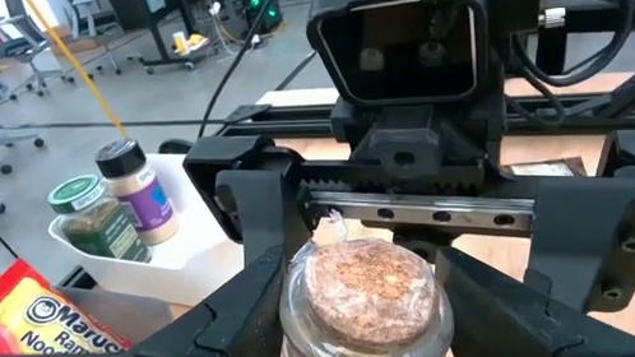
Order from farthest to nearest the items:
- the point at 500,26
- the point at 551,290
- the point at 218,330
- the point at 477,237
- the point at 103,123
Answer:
1. the point at 103,123
2. the point at 477,237
3. the point at 500,26
4. the point at 551,290
5. the point at 218,330

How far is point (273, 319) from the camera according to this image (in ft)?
0.275

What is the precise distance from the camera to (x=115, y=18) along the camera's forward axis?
14.355 ft

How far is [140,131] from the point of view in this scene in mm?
3000

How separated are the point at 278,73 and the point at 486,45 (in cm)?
342.2

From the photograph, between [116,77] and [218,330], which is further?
[116,77]

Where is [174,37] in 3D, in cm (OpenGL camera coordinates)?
(-138.1, 135.5, -401.1)

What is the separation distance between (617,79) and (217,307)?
2.024ft

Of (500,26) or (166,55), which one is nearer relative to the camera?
(500,26)

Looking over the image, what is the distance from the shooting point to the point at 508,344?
7.0 centimetres

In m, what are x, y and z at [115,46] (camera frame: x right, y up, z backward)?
(-2.234, 1.457, -4.593)

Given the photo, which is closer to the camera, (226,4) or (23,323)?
(23,323)

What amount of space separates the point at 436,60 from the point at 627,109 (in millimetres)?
440

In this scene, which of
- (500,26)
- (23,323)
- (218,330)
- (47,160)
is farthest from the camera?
(47,160)

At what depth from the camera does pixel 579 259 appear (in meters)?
0.104

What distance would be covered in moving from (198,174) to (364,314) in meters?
0.111

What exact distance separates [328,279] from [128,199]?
14.91 inches

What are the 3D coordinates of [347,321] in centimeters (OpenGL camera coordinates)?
(0.6, -2.7, -7.6)

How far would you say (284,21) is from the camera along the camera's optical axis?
495.1 centimetres

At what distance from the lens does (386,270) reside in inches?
3.45

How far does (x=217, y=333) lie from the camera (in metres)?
0.063

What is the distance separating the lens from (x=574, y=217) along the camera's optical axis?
0.105 meters

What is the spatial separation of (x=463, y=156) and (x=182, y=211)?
39.9cm
